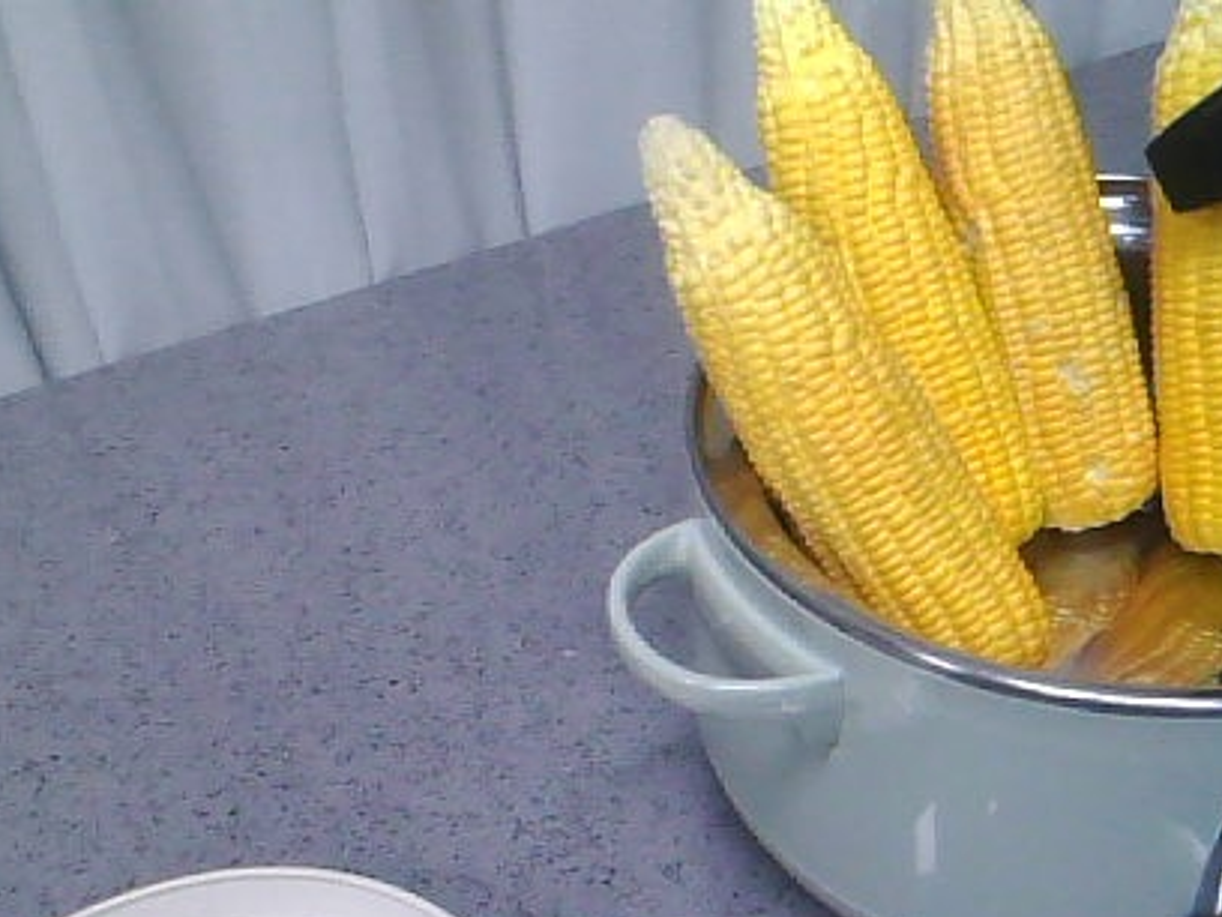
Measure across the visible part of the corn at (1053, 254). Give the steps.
Real span ~ 4.0 cm
Edge pixels: (977, 273), (1111, 240)
Span in the image = sqrt((1111 - 977)**2 + (273 - 240)**2) = 138 px
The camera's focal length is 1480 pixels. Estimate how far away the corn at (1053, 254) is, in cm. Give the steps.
Depth = focal length * real span / span in the image = 1480 * 4.0 / 138 = 42.9 cm
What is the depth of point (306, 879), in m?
0.44
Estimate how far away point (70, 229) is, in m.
0.66
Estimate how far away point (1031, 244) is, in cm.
43.8
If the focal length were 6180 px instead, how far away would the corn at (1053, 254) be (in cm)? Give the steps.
Depth = focal length * real span / span in the image = 6180 * 4.0 / 138 = 179.1 cm
